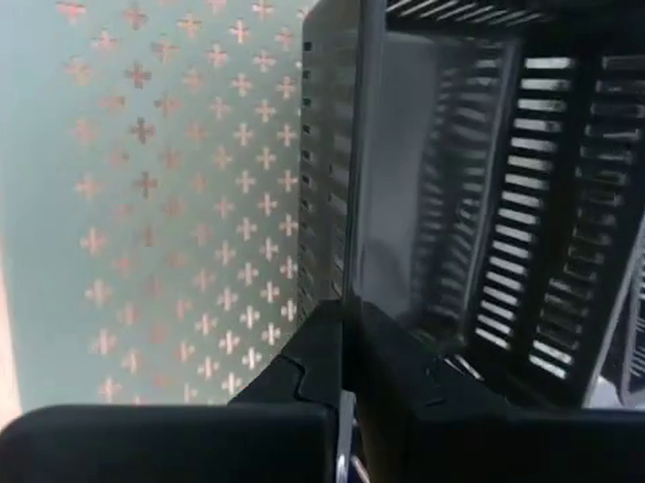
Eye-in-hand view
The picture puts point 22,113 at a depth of 23 cm.
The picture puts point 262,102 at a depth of 30 cm.
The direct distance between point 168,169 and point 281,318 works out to 14 cm.
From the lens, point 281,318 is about 33 cm away.
